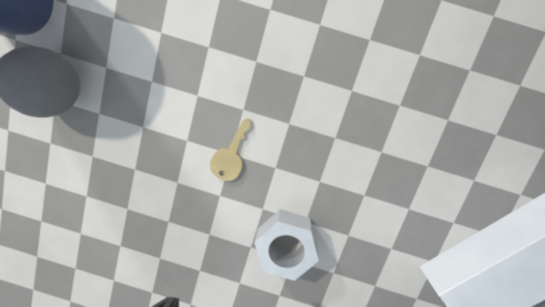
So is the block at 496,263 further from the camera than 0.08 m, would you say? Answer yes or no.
Yes.
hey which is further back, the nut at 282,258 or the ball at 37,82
The nut.
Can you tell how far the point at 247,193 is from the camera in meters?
0.219 m.
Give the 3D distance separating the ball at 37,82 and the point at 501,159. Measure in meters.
0.286 m.
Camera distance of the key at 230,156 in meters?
0.210 m.
